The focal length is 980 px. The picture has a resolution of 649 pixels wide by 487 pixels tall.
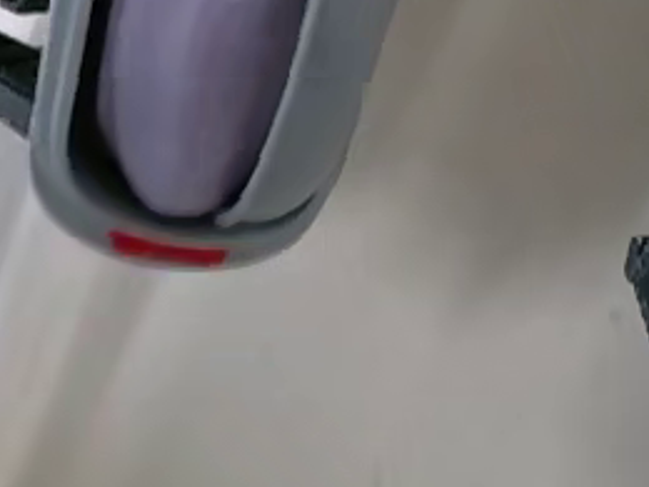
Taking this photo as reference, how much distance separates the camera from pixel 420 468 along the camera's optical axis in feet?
0.55

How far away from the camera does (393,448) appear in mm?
175

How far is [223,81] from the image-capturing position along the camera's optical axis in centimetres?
11.8

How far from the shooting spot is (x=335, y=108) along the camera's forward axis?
0.407ft

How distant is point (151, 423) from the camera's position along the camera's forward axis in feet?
0.82

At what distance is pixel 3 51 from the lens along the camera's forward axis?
20.3 cm

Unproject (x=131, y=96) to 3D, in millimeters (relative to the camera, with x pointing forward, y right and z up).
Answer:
(123, -25, 19)

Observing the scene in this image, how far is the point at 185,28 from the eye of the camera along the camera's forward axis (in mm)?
116

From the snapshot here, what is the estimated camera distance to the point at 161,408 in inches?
9.72

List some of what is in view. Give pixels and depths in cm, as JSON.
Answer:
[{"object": "lilac soap bar", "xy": [198, 46], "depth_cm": 11.6}]

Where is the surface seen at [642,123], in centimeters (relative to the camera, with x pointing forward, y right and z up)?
(15.2, 4.8, 1.8)
